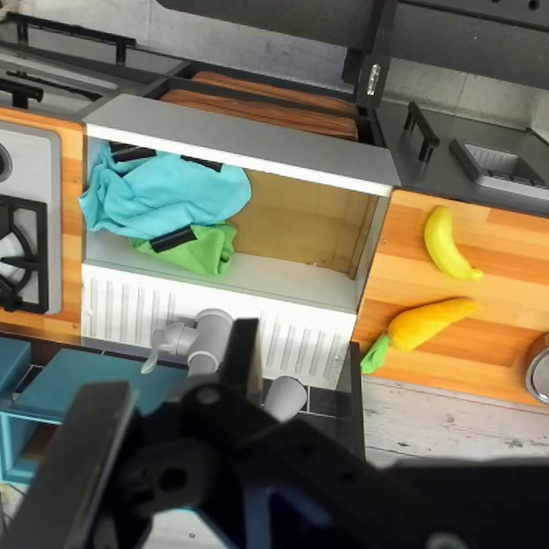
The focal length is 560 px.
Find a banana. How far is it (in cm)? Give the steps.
Position in the image: (442, 245)
Opposite edges: (429, 213), (464, 280)
Span in the image = sqrt((464 - 429)^2 + (280 - 213)^2) = 76 px
Actual span: about 9.0 cm
Distance from the camera = focal length * actual span / span in the image = 560 * 9.0 / 76 = 66.3 cm
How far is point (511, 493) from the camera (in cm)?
9.0
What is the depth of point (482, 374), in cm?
72.2
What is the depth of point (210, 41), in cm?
112.1
